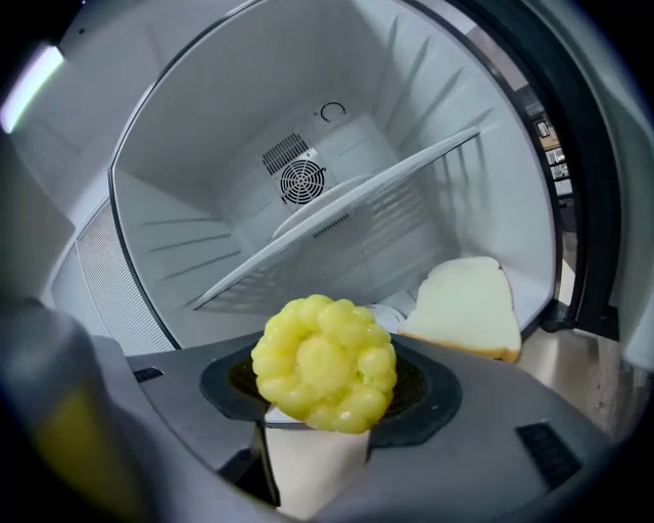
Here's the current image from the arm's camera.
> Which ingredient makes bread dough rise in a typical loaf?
Yeast
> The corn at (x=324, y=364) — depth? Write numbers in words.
Seven centimetres.
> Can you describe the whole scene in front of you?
A wide-angle view looks into a mostly empty white compartment, like a fridge, with a tilted shelf and a round vent at the back. In front of it are a bumpy yellow object that looks like a piece of corn and a pale item shaped like a slice of bread. Grey and black parts of the gripper fill the bottom of the view, and a bright light shows at the upper left.
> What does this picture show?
A yellow, bumpy corn-like object is close to the camera in front of an open, white fridge-like compartment, with a bread-slice-shaped item to its right.
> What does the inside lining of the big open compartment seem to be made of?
White plastic
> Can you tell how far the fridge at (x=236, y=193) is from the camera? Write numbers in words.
Twenty-seven centimetres.
